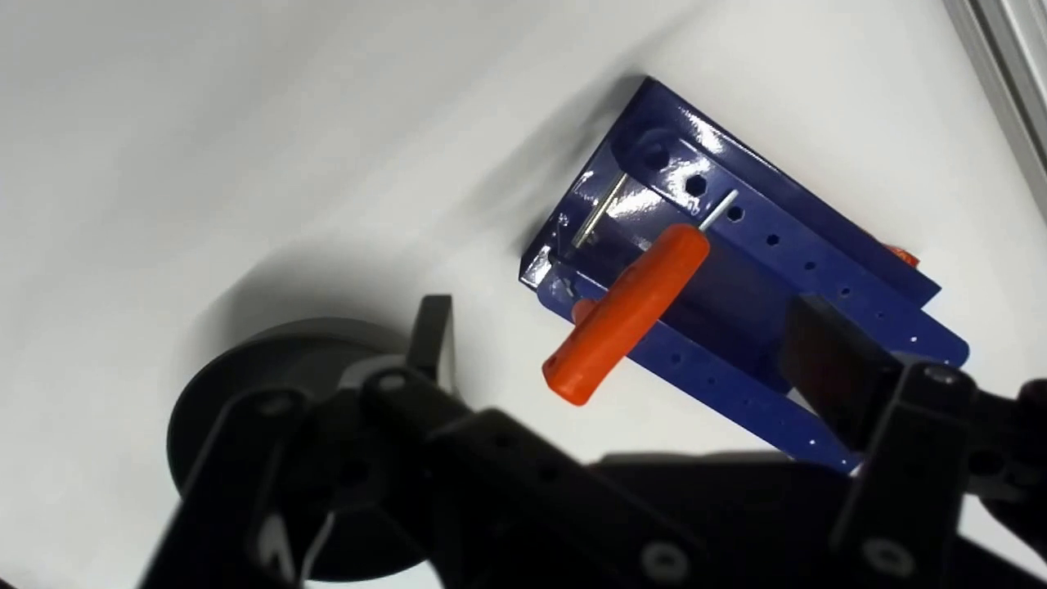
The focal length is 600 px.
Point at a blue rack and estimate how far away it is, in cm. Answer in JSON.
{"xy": [790, 250], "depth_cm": 28.4}
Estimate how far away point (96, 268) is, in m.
0.386
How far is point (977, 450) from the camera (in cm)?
11.5
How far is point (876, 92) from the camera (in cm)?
33.2
